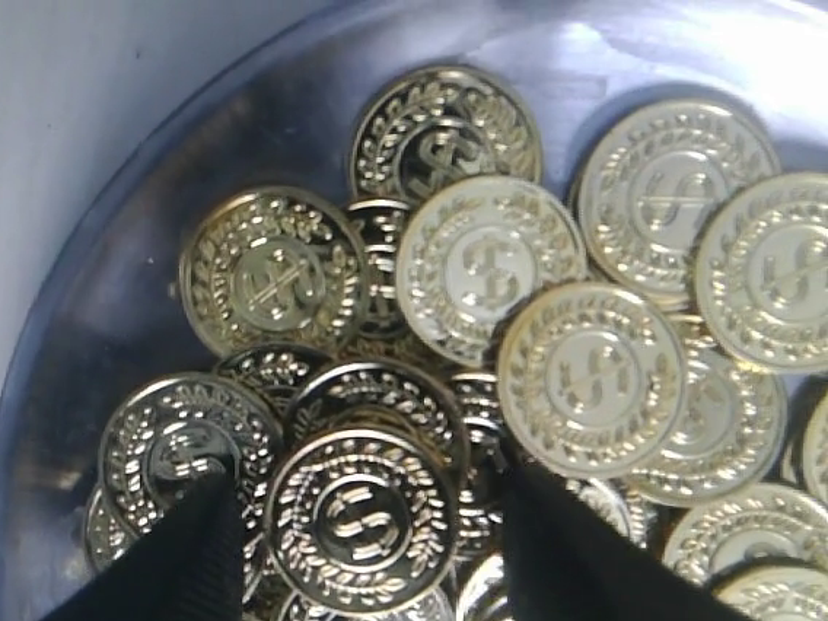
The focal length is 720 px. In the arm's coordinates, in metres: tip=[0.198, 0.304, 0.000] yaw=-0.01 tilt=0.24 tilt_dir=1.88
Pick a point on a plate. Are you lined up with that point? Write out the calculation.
Plate: at (115, 263)
Going straight down, the gripper lands at: (370, 508)
Offset right in the image: about -0.046 m
Offset up in the image: about 0.043 m
Image right, in the arm's axes = (cos(yaw), sin(yaw)) = (cos(-0.01), sin(-0.01)) = (1.000, -0.010)
Image up, in the arm's axes = (-sin(yaw), cos(yaw)) = (0.010, 1.000)
Move = offset right * image right + offset up * image up = -0.046 * (1.000, -0.010) + 0.043 * (0.010, 1.000) = (-0.046, 0.043) m
New position = tip + move = (0.198, 0.304) + (-0.046, 0.043) = (0.152, 0.347) m
Length of the move = sqrt((-0.046)^2 + 0.043^2) = 0.063 m
Lined up (within 0.02 m)? 0.063 >= 0.02, so no
